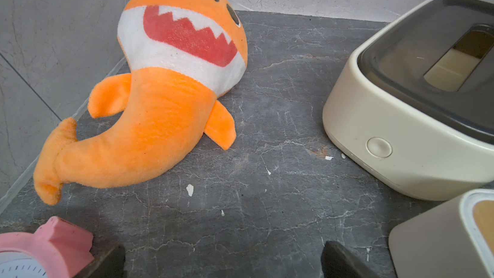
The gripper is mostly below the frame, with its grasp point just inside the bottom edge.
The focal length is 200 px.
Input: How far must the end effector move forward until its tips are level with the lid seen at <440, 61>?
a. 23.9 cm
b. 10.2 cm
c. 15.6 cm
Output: b
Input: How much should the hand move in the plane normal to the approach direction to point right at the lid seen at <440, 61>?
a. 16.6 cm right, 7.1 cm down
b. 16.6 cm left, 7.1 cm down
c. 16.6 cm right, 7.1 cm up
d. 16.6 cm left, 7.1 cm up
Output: c
